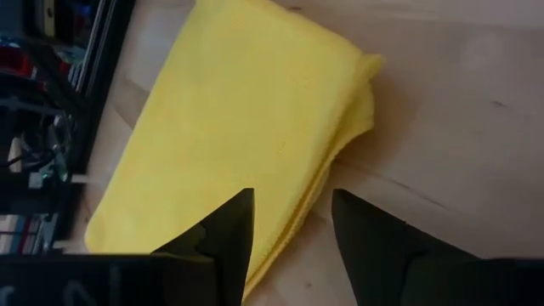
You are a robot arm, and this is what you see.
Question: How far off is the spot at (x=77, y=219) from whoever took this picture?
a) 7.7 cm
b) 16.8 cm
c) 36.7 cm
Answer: c) 36.7 cm

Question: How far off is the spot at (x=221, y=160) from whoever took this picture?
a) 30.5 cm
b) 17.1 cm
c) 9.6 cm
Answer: b) 17.1 cm

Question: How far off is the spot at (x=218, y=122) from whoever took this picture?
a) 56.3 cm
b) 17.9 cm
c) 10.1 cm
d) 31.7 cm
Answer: b) 17.9 cm

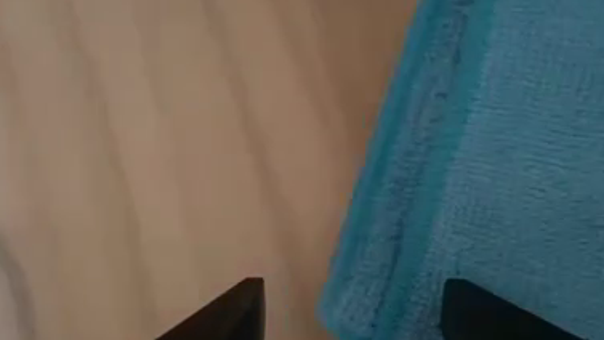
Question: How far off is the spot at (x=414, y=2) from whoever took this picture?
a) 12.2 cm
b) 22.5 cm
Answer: a) 12.2 cm

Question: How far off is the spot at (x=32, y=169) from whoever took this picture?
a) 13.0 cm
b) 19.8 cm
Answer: a) 13.0 cm

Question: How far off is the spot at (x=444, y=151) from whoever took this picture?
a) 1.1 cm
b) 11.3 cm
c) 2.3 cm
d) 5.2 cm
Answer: b) 11.3 cm

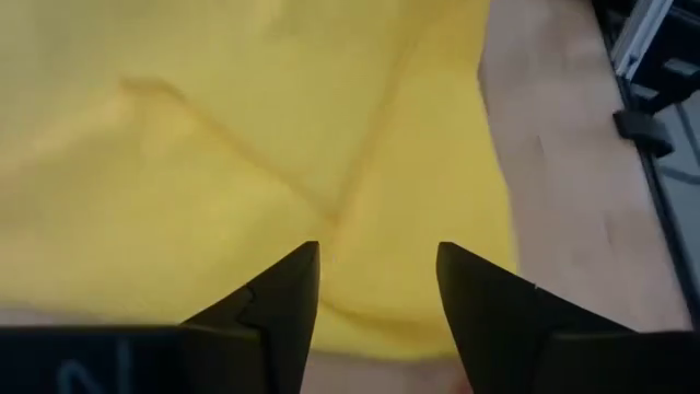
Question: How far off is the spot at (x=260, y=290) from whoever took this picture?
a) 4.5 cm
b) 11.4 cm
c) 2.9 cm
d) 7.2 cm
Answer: d) 7.2 cm

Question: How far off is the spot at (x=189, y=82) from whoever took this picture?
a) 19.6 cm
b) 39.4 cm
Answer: a) 19.6 cm

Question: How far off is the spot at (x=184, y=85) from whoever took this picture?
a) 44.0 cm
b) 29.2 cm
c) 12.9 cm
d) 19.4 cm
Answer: d) 19.4 cm

